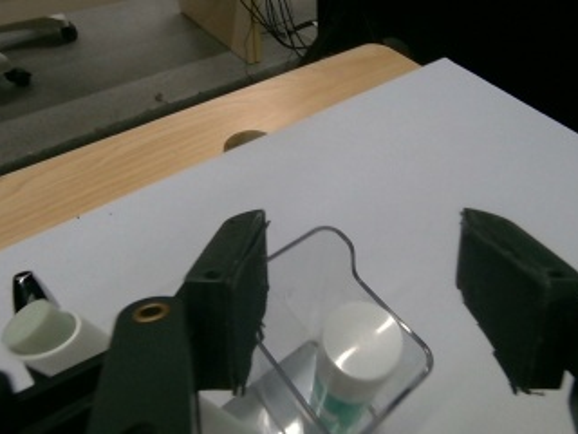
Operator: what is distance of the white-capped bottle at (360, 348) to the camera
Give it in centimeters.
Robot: 12.2
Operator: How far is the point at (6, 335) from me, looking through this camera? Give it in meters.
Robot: 0.083
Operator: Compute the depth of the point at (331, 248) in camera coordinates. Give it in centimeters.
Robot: 14.6
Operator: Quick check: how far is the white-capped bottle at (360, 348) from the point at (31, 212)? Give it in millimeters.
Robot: 285
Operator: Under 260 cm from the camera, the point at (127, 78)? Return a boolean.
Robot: true
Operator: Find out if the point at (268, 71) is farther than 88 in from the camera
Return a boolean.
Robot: false
